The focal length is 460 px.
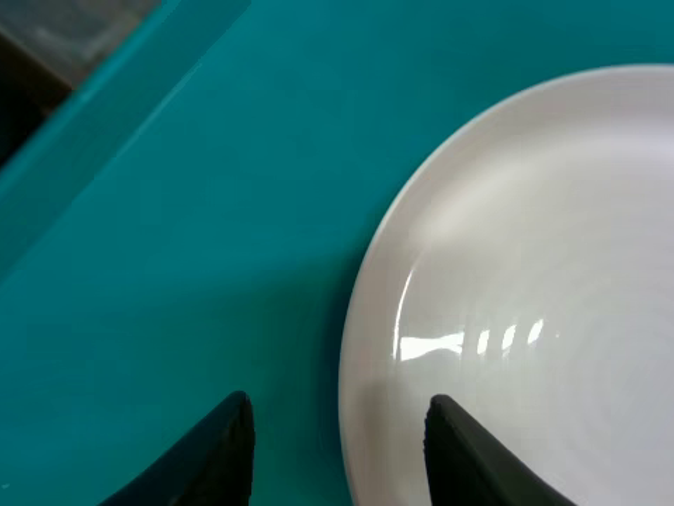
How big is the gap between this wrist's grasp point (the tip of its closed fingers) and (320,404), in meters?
0.047

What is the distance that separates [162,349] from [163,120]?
0.257 ft

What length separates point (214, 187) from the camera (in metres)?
0.154

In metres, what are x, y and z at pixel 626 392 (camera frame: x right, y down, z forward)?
(0.089, 0.043, 0.139)

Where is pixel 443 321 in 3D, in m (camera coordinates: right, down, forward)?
(0.033, 0.021, 0.143)

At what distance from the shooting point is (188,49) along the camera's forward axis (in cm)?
16.0

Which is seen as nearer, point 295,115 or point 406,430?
point 406,430

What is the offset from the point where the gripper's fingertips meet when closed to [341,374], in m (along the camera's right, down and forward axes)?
(0.002, 0.002, 0.043)

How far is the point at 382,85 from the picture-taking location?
0.163 meters

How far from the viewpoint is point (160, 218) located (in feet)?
0.498

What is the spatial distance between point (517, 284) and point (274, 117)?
9.9 centimetres

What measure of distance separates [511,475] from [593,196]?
0.120 m

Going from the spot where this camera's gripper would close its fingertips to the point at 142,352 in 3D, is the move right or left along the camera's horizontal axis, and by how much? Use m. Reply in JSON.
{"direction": "left", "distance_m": 0.061}

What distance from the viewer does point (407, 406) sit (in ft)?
0.456

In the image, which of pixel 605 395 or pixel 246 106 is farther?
pixel 246 106

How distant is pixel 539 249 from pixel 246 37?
4.98 inches

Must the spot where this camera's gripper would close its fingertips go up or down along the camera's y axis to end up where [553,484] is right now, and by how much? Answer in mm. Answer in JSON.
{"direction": "down", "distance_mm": 34}

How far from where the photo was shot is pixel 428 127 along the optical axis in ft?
0.524

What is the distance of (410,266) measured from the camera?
0.479 ft

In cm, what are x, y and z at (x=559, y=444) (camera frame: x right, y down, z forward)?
(6.7, 5.8, 13.7)

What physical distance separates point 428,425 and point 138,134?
0.133 metres

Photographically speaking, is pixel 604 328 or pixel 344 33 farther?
pixel 344 33

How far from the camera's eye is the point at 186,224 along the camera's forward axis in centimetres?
15.2

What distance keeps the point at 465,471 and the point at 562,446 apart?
8.8 centimetres

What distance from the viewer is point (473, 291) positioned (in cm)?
14.5
